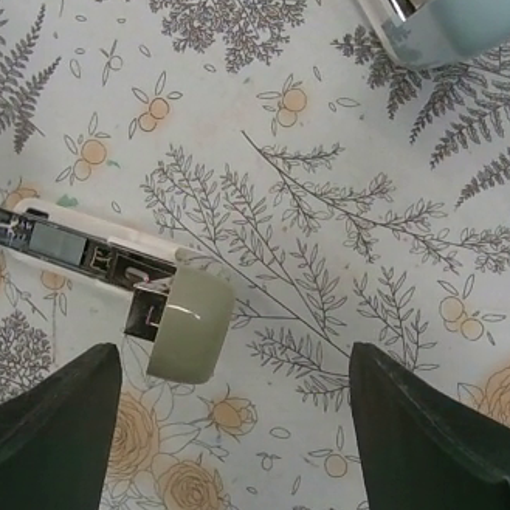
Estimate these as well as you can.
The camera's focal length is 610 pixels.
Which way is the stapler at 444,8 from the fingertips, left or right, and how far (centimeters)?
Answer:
Right by 4.6 centimeters.
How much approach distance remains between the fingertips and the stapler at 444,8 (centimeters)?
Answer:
About 4.9 centimeters.
